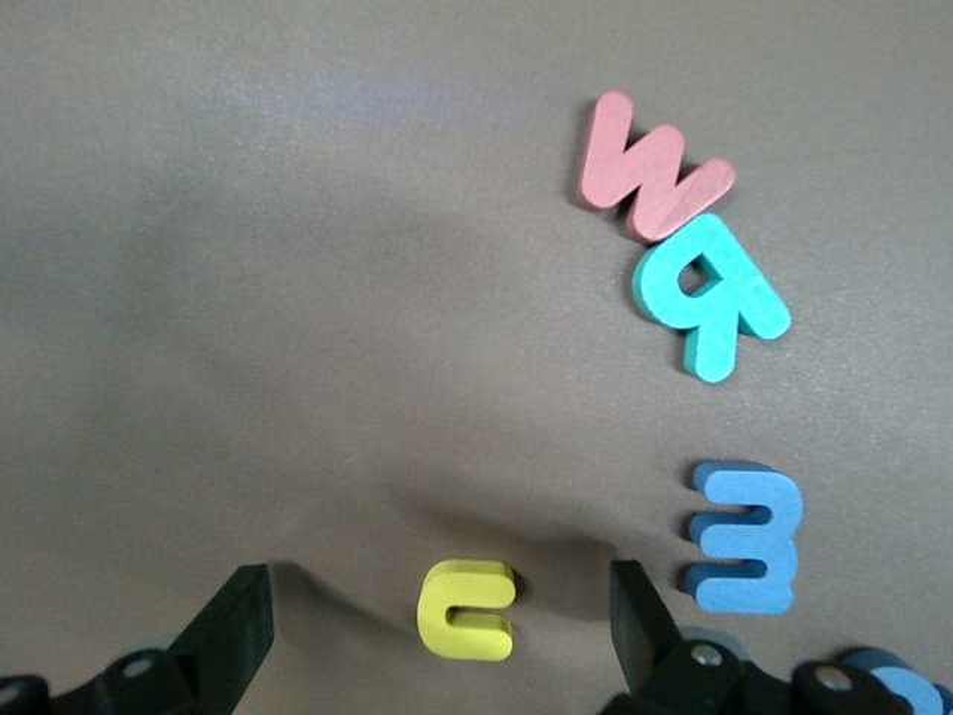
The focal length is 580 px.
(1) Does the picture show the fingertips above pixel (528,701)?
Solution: yes
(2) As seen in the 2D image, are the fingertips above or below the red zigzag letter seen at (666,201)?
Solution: below
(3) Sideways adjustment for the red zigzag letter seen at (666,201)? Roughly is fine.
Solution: right by 5 centimeters
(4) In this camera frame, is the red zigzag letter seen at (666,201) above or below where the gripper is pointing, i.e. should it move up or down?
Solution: up
